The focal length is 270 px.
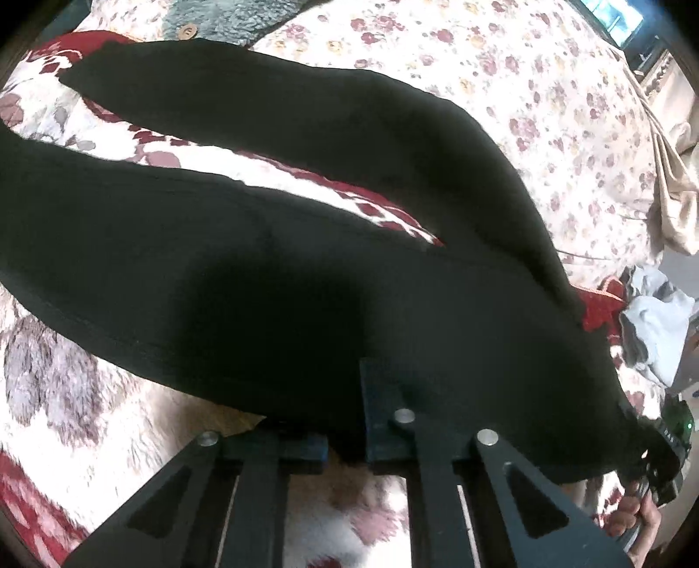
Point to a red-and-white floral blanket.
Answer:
(65, 393)

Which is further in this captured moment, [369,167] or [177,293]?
[369,167]

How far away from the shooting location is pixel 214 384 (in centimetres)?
9.0

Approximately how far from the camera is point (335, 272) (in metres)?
0.140

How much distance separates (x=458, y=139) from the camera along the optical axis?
8.60 inches

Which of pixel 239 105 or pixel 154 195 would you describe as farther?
pixel 239 105

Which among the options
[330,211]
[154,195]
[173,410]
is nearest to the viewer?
[173,410]

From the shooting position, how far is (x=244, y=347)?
4.00 inches

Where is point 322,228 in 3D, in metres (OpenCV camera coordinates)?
(-0.014, -0.036, 0.151)

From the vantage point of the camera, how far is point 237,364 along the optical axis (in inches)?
3.80

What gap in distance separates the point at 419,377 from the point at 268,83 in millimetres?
292

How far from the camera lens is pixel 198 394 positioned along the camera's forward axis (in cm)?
8.8

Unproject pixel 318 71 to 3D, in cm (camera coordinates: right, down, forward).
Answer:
(-3.0, -23.3, 21.1)

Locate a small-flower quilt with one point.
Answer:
(524, 88)

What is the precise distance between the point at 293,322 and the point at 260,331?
1.6cm

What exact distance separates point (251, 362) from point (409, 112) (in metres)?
0.255

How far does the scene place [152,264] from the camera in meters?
0.101

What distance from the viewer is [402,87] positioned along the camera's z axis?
0.209 metres

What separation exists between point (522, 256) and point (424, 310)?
0.196 metres
